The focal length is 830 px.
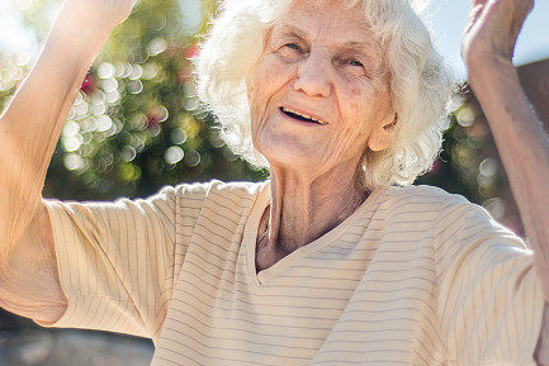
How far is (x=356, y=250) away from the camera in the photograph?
4.96ft

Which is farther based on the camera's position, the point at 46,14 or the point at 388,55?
the point at 46,14

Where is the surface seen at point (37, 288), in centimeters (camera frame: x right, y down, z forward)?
(-42, 19, 152)

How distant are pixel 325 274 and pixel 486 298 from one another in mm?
347

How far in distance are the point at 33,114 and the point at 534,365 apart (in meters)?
0.89

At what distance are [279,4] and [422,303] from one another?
27.5 inches

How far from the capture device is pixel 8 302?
4.99 ft

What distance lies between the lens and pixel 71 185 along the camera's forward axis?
446 centimetres

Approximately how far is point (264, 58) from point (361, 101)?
228 millimetres

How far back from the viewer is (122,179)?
4.49 meters

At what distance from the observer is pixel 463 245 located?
1345mm

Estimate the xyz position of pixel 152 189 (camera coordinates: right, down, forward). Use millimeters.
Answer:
(-652, 33, 4514)

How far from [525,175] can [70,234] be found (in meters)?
0.84

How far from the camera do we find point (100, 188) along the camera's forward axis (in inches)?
177

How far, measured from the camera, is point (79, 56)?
1.45 meters

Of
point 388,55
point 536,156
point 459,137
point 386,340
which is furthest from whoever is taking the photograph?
point 459,137

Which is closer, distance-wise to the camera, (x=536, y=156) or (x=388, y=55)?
(x=536, y=156)

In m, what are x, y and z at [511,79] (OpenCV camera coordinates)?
(0.33, -0.15, 1.14)

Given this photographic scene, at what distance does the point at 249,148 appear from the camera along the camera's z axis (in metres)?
2.04

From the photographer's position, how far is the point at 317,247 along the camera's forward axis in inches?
61.3

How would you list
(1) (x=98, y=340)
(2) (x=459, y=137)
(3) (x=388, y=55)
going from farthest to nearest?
(2) (x=459, y=137)
(1) (x=98, y=340)
(3) (x=388, y=55)

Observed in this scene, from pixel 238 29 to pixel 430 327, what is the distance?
0.79 meters

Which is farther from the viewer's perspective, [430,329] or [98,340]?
[98,340]
